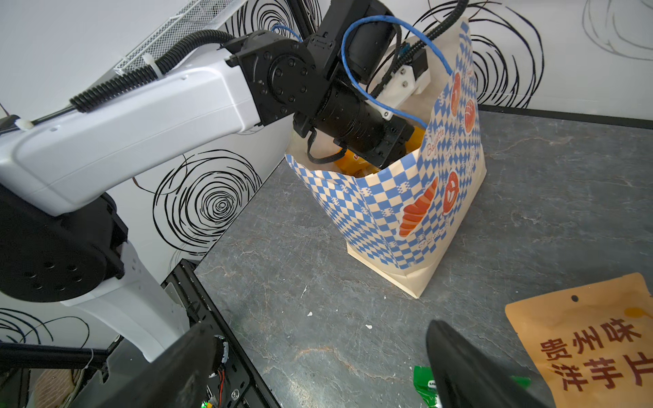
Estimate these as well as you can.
**How much space is there between your fingertips and the paper bag near (398, 211) (centimetres)? A rough figure will do.**
18

**Robot self-check: advance 15 cm in gripper direction; still short of the puffy yellow-orange packet? True or false?**
false

**In the left-right direction, how far is the puffy yellow-orange packet from the fingers (centimetres)? A rough figure will do.**
right 31

